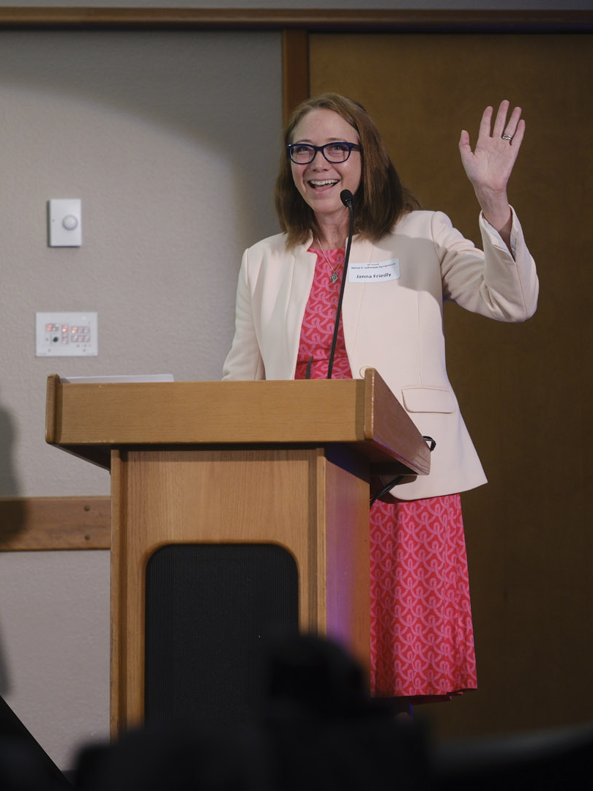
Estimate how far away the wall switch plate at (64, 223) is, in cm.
775.0
